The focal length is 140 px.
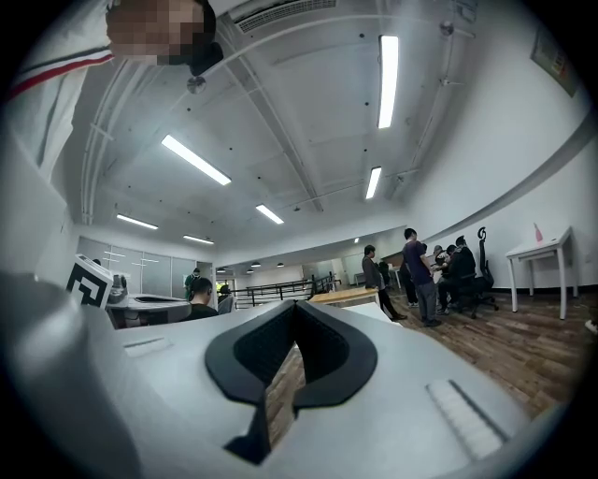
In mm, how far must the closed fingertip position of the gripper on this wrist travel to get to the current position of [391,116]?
2150

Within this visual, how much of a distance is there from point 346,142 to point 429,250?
3.267m

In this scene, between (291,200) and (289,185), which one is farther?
(291,200)

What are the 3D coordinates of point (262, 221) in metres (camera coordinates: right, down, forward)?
(-1.423, -0.480, 4.998)

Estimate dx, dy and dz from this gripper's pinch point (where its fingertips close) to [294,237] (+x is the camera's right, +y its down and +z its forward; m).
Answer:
(-0.202, 0.036, 4.477)

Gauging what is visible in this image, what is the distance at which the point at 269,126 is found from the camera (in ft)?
5.758

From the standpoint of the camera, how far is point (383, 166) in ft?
9.059

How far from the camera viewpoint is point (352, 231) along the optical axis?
4.050 metres

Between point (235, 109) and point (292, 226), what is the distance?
358.8 cm

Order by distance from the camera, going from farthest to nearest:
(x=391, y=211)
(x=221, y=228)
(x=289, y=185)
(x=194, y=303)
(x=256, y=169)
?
(x=221, y=228)
(x=391, y=211)
(x=289, y=185)
(x=256, y=169)
(x=194, y=303)

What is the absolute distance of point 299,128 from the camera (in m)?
1.904

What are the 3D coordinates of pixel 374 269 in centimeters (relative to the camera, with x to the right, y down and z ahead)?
(124.7, 60.6, 220.7)

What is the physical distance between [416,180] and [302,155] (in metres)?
2.782

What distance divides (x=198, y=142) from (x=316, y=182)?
2.556m

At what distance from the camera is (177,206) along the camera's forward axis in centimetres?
317.3

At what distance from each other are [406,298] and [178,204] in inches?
257.68

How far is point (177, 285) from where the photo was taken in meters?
3.520

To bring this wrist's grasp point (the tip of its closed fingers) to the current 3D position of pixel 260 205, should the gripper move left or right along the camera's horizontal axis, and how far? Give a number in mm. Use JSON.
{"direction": "left", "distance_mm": 817}

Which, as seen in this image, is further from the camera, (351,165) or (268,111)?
(351,165)

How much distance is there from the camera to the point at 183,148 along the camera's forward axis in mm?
1254

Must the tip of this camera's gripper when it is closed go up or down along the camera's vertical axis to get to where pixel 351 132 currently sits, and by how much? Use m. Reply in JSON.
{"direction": "up", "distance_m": 1.779}

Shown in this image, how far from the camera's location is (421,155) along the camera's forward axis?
6.825 ft

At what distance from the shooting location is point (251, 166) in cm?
254.3

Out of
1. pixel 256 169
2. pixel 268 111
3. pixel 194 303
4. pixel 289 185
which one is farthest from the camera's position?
pixel 289 185

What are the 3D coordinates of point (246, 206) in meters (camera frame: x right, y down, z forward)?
(-1.592, -0.815, 3.879)

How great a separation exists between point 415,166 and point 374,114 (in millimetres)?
1661
